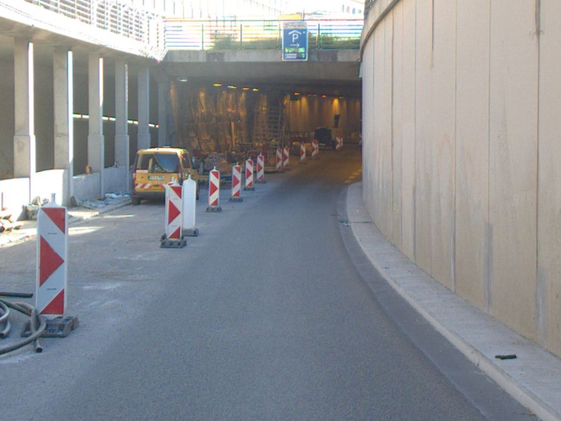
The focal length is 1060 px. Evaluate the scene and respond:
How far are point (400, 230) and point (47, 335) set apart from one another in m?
11.2

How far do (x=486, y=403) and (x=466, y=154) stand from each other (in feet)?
19.0

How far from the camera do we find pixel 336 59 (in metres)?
44.9

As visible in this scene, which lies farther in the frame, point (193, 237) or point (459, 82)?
point (193, 237)

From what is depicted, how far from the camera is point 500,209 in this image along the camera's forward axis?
1090 centimetres

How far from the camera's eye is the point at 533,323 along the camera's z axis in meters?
9.68

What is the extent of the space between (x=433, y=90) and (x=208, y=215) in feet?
49.8

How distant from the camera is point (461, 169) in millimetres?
13093

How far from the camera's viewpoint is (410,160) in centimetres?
1854

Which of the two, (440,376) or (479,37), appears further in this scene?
(479,37)

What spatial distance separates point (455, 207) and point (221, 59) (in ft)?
107

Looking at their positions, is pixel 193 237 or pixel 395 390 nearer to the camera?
pixel 395 390

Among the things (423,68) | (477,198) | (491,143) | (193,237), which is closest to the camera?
(491,143)

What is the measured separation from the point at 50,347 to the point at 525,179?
4578 millimetres

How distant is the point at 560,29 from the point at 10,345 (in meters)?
5.42

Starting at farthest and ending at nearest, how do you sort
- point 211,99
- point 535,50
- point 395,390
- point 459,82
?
point 211,99, point 459,82, point 535,50, point 395,390

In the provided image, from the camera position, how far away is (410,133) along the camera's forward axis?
1839cm

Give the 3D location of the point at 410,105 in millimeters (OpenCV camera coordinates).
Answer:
(2249, -1751, 18347)

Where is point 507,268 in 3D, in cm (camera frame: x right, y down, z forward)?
(227, 55, 1062)

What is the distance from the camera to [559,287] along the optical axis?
882 centimetres

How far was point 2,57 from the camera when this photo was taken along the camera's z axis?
1557 inches

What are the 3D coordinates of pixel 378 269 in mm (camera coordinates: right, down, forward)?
(1584, 908, 17262)

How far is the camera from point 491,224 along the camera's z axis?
11.3 meters
